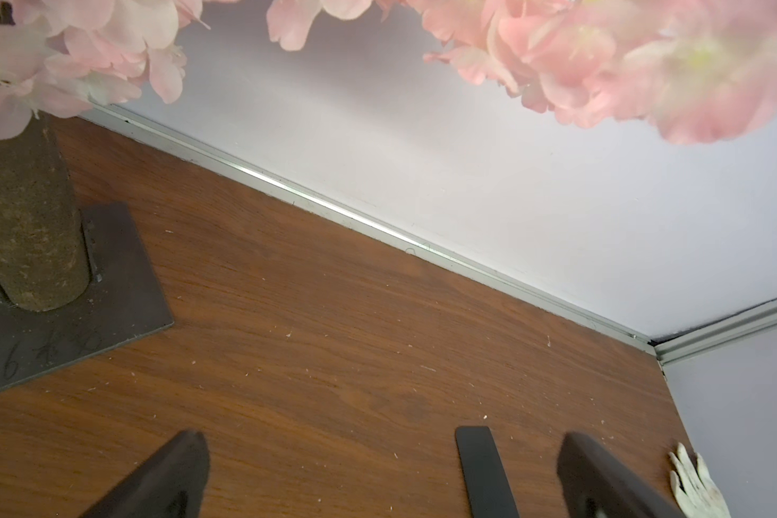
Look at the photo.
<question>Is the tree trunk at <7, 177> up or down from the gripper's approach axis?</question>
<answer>Up.</answer>
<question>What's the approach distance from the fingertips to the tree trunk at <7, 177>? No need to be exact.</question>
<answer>11 cm.</answer>
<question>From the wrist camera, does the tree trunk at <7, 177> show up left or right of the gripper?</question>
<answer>Left.</answer>
